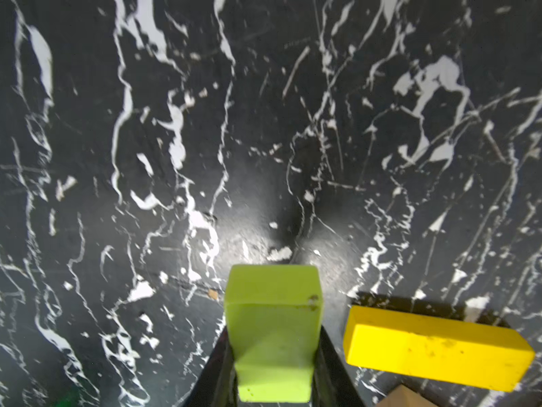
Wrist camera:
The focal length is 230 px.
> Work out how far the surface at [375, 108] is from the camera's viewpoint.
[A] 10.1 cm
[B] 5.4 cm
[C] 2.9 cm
A
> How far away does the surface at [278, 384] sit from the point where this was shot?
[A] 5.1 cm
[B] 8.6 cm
B
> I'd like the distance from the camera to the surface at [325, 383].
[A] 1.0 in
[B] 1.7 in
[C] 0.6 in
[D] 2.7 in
D
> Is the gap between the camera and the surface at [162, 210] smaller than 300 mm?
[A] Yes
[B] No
A
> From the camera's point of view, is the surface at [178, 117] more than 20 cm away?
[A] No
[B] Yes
A
